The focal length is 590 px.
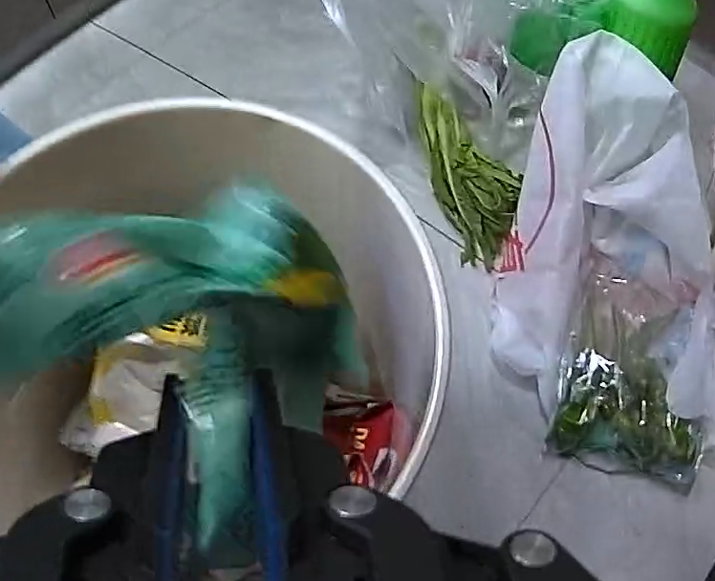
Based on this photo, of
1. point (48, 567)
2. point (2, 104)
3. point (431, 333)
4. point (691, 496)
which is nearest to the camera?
point (48, 567)

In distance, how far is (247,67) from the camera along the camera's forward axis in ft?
2.986

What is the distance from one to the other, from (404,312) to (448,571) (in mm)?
135

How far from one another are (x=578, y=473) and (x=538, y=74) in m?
0.449

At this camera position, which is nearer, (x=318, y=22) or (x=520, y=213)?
(x=520, y=213)

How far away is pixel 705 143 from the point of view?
0.843m

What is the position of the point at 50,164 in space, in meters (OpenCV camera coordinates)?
(-0.125, -0.052, 0.214)

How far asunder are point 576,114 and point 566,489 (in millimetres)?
399

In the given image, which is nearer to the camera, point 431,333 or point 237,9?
point 431,333

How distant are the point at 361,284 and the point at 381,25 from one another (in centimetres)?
56.9

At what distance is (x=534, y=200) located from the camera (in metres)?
0.615

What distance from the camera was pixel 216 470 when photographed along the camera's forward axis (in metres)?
0.110

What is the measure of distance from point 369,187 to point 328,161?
2.1cm

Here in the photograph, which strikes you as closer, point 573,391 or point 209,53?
point 573,391

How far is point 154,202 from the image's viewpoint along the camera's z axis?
254mm

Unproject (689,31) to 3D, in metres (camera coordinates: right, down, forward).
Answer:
(0.400, -0.275, 0.550)

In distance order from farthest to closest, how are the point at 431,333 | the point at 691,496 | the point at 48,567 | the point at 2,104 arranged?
the point at 2,104, the point at 691,496, the point at 431,333, the point at 48,567

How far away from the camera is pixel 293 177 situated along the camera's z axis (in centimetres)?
23.1

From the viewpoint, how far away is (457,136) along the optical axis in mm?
773

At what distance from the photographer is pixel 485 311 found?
70.7 centimetres

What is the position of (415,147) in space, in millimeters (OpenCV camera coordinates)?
(87, -200, 822)

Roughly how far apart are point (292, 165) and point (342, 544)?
17.3 centimetres

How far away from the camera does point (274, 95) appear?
0.877m
